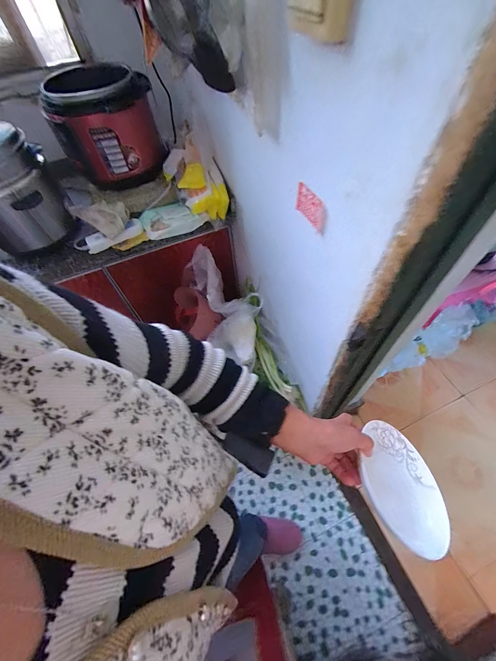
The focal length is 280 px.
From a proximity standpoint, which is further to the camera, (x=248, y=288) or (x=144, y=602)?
(x=248, y=288)

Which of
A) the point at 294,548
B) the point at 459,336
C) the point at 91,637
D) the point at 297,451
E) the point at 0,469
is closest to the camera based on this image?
the point at 0,469

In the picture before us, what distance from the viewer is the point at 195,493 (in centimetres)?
25.4

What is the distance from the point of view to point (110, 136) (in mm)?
734

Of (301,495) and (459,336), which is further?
(301,495)

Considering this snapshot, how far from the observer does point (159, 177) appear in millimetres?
858

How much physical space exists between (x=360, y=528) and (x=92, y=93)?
1643mm

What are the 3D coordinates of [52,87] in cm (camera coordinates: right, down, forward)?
(-50.4, -62.4, 71.1)

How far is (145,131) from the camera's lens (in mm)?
828

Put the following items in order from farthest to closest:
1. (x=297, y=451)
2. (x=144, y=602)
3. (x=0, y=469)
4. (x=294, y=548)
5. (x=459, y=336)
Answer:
(x=294, y=548) → (x=459, y=336) → (x=297, y=451) → (x=144, y=602) → (x=0, y=469)

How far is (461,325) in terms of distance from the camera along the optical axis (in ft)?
2.923

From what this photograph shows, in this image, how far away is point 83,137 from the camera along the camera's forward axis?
74.8 cm

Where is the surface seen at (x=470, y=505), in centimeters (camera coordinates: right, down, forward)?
(87.6, 68.8, 108.7)

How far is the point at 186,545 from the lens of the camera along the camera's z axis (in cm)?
24.1

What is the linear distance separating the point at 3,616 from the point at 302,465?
3.988ft

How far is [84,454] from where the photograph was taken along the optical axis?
0.164 meters

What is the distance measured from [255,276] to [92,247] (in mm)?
535

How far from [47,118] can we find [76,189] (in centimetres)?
23.2

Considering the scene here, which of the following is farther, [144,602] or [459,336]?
[459,336]

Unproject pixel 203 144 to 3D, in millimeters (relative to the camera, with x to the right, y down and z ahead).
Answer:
(-141, -589, 872)

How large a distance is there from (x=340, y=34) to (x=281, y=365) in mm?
809

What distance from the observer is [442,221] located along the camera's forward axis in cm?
29.2

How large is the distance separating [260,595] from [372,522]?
623 mm
